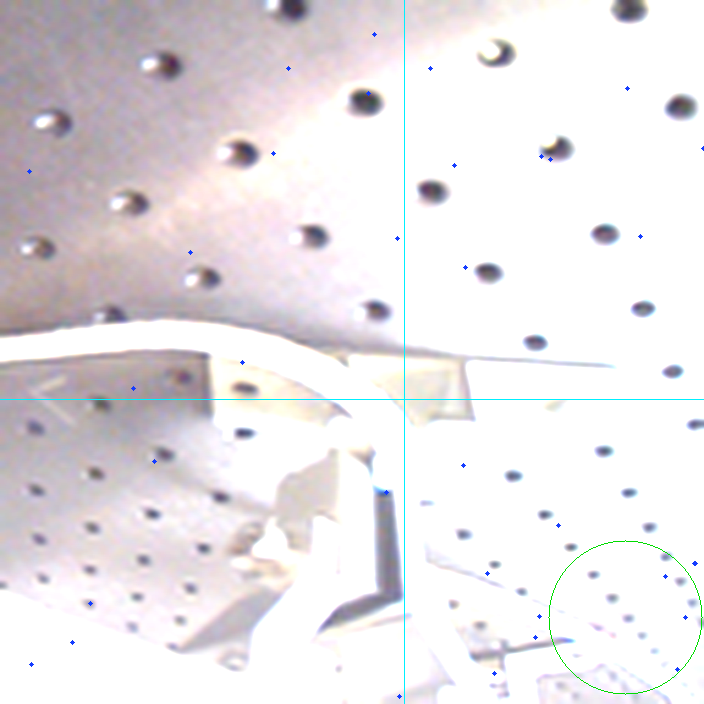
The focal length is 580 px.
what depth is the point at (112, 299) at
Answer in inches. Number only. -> 6.0
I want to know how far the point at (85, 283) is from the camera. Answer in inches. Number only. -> 5.9
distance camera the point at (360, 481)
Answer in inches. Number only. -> 5.0
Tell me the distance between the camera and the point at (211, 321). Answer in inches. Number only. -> 6.2
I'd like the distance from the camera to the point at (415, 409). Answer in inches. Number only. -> 6.5
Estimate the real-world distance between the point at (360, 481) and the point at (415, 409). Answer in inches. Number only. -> 1.6
